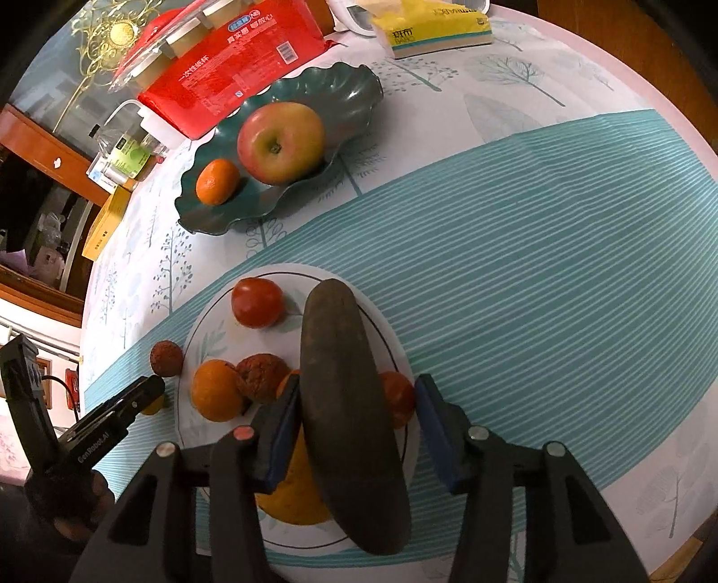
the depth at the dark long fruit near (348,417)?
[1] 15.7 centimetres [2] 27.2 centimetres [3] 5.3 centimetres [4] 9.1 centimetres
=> [4] 9.1 centimetres
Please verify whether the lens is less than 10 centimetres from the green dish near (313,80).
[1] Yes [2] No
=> [2] No
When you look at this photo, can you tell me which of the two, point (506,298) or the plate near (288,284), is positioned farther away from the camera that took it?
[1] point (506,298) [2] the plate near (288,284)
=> [2] the plate near (288,284)
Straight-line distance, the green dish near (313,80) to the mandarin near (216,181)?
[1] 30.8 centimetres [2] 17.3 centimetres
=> [2] 17.3 centimetres
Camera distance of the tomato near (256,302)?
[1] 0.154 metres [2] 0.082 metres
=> [1] 0.154 metres
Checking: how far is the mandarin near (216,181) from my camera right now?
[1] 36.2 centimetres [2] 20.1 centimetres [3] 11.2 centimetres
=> [2] 20.1 centimetres
